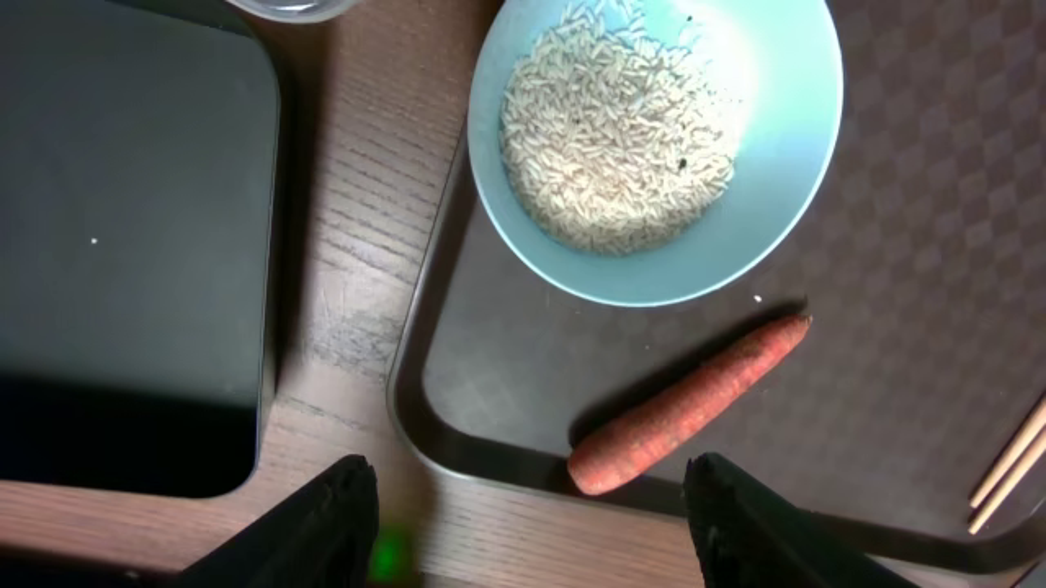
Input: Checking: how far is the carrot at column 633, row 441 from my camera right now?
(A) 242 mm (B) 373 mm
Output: A
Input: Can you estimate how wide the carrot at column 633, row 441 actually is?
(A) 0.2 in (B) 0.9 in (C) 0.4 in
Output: B
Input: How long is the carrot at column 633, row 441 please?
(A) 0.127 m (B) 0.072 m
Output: A
